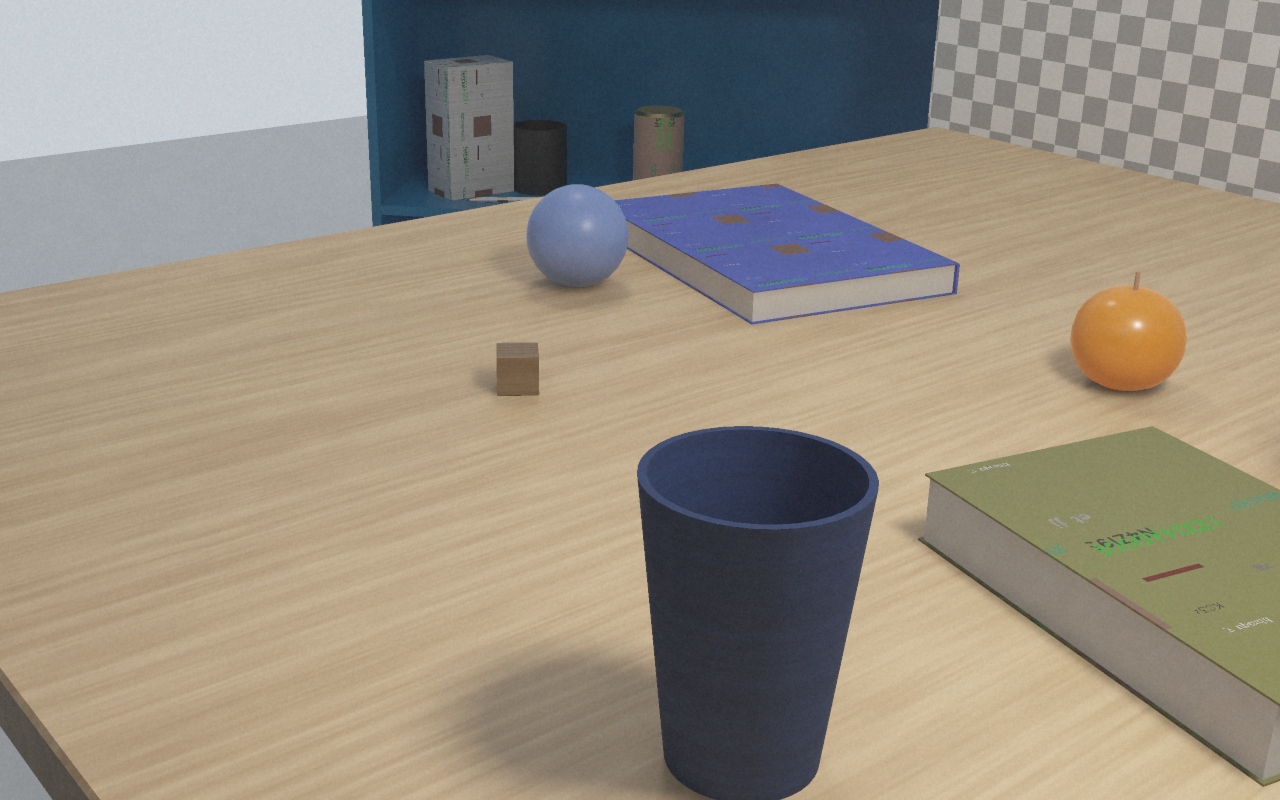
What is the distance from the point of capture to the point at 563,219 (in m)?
0.93

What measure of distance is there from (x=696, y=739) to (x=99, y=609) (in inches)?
10.08

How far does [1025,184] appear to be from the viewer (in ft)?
4.13

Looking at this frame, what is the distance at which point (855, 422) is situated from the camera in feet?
2.52

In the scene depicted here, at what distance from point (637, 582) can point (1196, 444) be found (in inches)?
12.75

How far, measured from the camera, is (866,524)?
44.6 centimetres

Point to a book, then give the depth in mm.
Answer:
(780, 253), 976 mm

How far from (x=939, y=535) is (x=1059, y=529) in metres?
0.06

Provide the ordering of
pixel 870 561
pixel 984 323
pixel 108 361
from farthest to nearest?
pixel 984 323, pixel 108 361, pixel 870 561

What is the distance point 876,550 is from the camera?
2.092 feet

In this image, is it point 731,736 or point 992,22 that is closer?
point 731,736

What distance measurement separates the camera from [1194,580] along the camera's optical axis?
1.811 feet

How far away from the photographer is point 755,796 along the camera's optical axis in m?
0.47

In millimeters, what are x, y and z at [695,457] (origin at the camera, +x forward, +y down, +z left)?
(488, 19, -18)

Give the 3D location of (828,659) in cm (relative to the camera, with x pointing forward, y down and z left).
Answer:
(46.0, 8.1, -5.9)

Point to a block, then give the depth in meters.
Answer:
(517, 369), 0.786 meters

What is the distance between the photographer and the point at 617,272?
100.1cm

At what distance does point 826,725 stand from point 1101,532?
171 millimetres

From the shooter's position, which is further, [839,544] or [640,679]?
[640,679]
